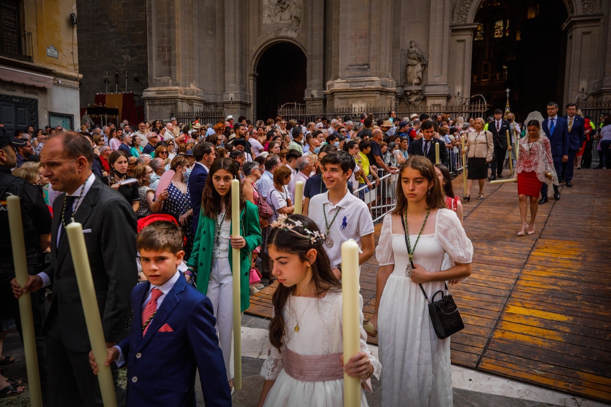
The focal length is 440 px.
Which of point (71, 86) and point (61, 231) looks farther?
point (71, 86)

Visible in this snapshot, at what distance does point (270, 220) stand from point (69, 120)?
15848 millimetres

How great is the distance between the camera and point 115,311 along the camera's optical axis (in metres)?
2.55

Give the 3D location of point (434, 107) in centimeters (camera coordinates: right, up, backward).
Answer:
(594, 445, -2022)

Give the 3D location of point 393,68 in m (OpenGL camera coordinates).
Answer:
(4.42, 6.73, -21.88)

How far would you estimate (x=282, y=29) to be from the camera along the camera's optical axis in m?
24.1

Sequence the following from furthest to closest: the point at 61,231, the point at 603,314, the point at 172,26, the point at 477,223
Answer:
the point at 172,26 → the point at 477,223 → the point at 603,314 → the point at 61,231

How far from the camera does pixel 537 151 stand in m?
7.39

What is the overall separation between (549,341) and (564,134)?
728cm

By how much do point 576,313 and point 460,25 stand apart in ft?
66.1

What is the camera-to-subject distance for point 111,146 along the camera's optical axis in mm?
12383

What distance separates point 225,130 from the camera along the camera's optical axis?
1432cm

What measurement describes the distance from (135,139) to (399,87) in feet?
48.5

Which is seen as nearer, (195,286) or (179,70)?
(195,286)

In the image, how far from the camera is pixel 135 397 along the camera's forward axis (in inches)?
89.3

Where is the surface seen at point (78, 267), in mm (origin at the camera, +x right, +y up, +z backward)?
(-1008, -285, -1940)

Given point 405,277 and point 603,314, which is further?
point 603,314

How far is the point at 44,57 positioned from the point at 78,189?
1827 centimetres

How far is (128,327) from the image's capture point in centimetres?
263

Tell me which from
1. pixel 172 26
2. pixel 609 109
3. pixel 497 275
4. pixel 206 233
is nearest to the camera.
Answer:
pixel 206 233

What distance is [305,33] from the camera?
23531 mm

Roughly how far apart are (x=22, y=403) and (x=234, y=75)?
72.9ft

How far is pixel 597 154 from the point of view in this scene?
16141 millimetres
